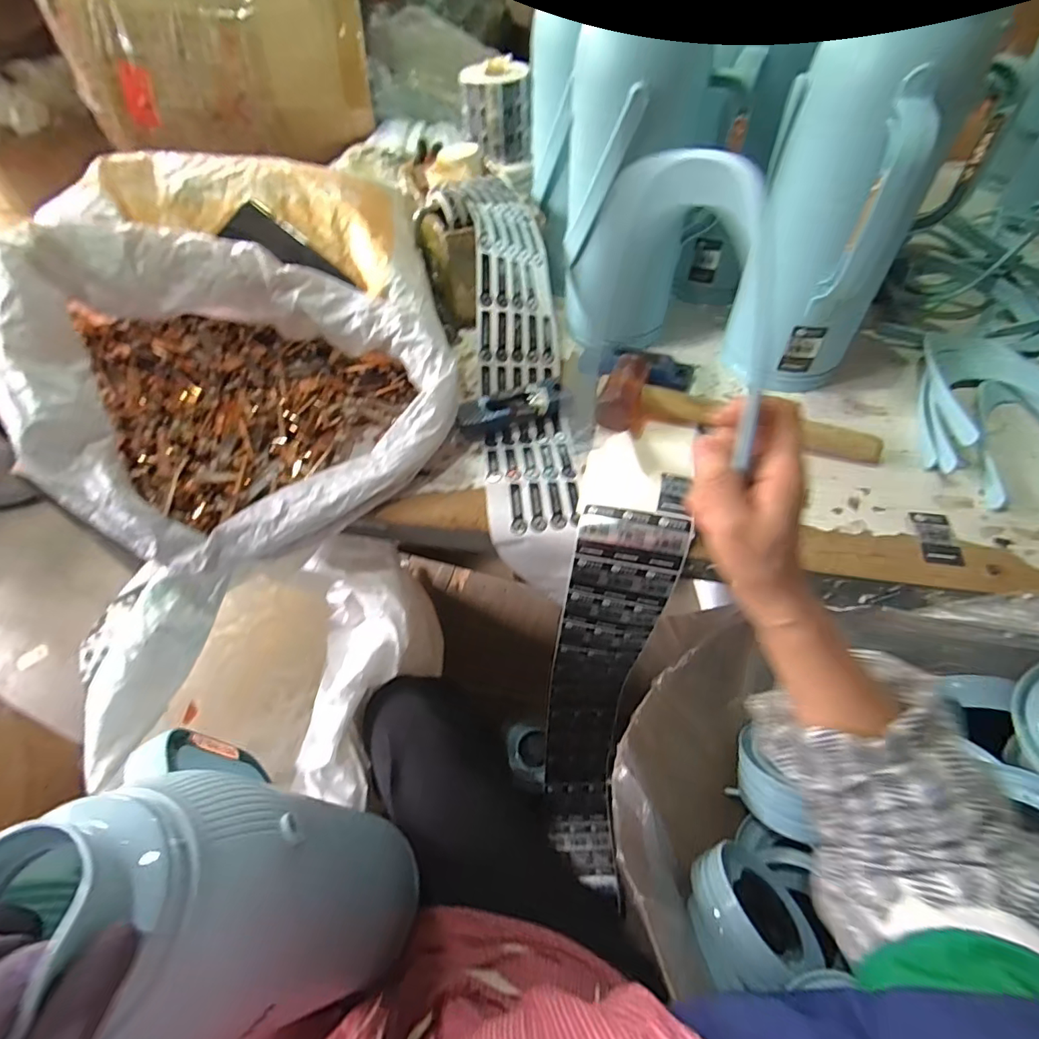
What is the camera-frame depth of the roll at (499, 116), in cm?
76.9
